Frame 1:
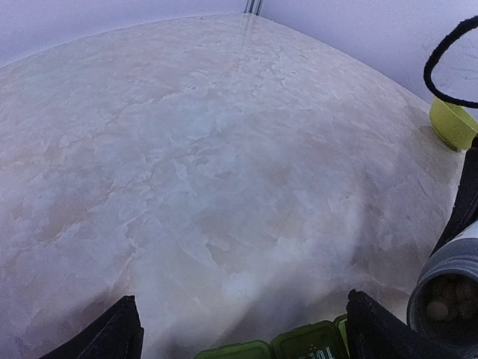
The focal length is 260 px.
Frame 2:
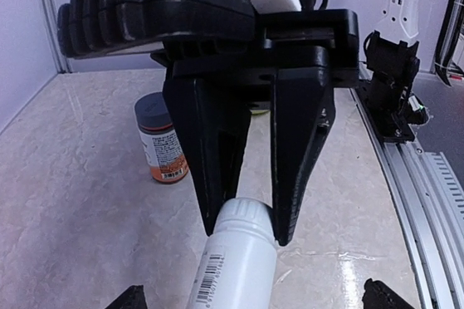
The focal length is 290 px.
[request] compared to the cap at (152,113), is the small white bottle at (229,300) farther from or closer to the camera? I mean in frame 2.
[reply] closer
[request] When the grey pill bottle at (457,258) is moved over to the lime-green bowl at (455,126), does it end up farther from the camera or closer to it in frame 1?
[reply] farther
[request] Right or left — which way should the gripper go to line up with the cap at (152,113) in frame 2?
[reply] left
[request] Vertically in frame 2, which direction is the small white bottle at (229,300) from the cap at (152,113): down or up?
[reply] down
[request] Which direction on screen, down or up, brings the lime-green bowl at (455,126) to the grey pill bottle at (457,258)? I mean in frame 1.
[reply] down
